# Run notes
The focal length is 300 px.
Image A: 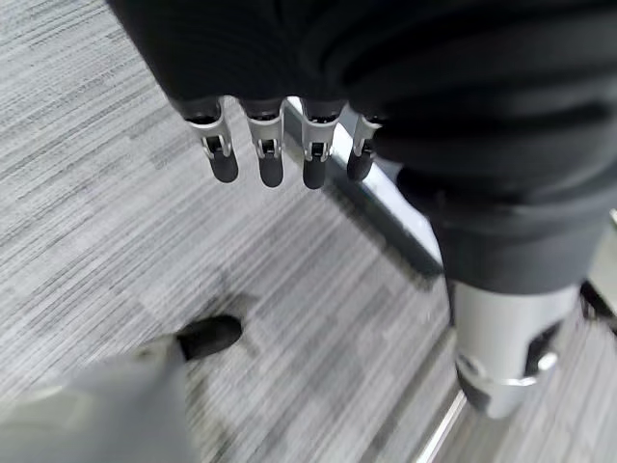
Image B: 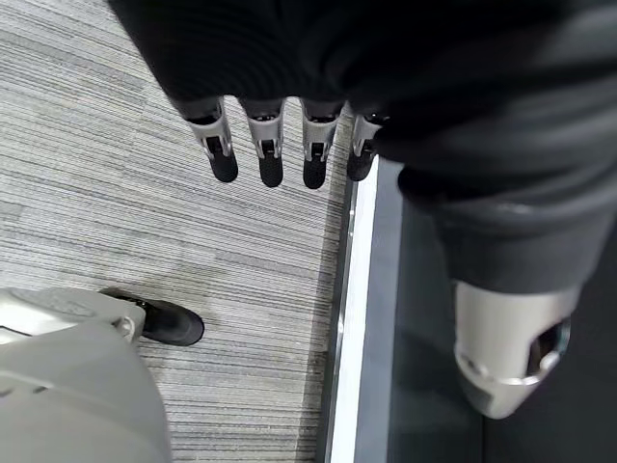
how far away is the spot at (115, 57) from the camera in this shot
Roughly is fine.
About 610 mm
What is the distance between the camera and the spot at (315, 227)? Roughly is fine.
About 726 mm
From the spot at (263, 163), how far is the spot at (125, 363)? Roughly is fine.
About 144 mm
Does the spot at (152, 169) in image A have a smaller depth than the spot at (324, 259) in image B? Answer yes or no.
Yes
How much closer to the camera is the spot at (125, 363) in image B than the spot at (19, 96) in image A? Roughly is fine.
381 mm
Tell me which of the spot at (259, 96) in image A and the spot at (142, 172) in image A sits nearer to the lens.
The spot at (259, 96) in image A
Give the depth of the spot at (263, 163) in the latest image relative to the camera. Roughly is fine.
About 186 mm
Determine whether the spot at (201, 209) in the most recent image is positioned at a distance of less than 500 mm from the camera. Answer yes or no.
No
